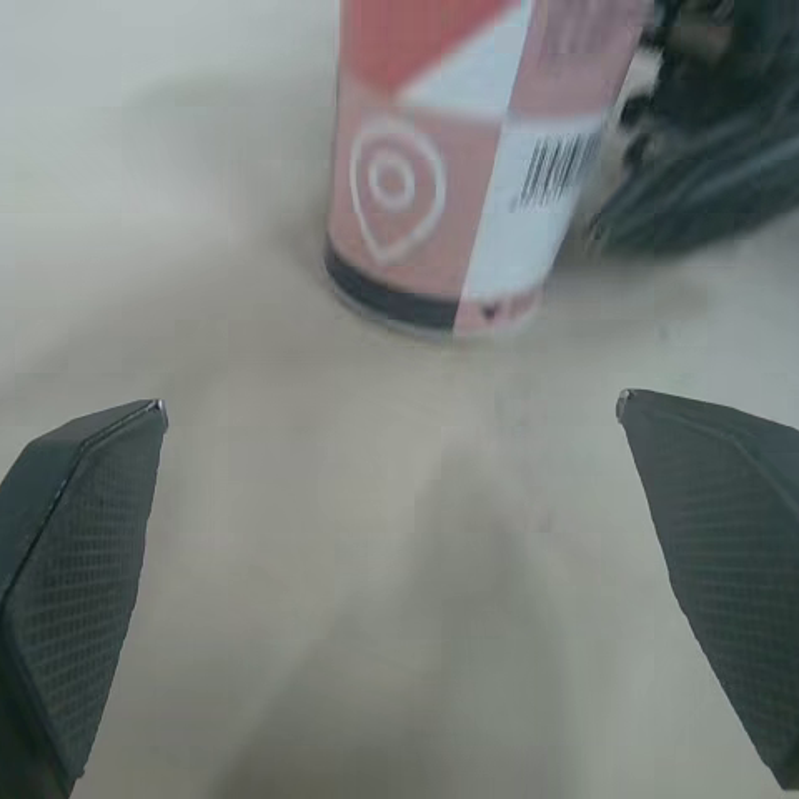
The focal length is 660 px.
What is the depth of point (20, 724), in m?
0.062
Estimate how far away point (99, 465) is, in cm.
7.6
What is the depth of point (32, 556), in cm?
6.1
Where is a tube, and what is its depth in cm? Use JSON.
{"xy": [460, 167], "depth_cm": 14.0}
